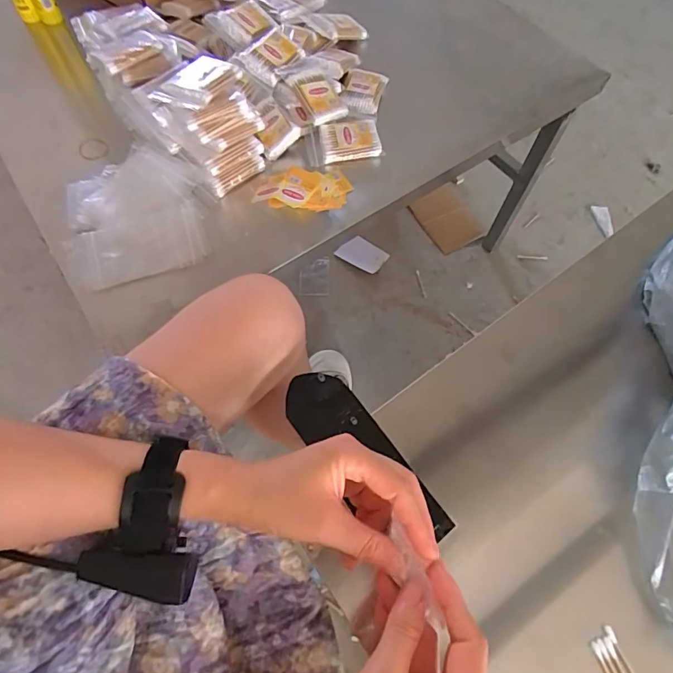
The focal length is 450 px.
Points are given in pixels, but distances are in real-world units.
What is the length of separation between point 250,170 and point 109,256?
0.610 ft

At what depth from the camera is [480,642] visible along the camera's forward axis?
10.28 inches

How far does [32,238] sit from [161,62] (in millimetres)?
705

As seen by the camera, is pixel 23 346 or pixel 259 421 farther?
pixel 23 346

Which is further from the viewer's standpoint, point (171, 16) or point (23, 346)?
point (23, 346)

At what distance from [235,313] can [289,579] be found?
0.226m

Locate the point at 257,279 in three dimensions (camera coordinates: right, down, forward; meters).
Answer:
(-0.074, -0.057, 0.429)

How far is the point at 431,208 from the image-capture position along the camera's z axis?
1.079m

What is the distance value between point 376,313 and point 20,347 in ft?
2.530

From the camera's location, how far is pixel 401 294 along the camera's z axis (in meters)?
1.020

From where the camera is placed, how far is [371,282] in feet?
3.369

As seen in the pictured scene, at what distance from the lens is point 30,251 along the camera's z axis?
1024 millimetres

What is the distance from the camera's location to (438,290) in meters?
1.016

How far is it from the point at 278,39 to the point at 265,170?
189 millimetres

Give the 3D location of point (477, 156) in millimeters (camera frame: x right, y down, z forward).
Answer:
(191, -245, 573)

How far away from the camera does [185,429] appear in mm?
366

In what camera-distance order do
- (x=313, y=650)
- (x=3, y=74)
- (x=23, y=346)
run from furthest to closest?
(x=23, y=346) → (x=3, y=74) → (x=313, y=650)

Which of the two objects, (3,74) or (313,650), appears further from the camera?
(3,74)

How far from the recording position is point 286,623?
0.400 m

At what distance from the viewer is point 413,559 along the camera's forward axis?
297 millimetres

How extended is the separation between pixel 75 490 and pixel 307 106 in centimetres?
47.8

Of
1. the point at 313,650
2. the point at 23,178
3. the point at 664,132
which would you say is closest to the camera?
the point at 313,650

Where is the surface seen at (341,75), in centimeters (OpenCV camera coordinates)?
(0.8, -35.7, 57.7)
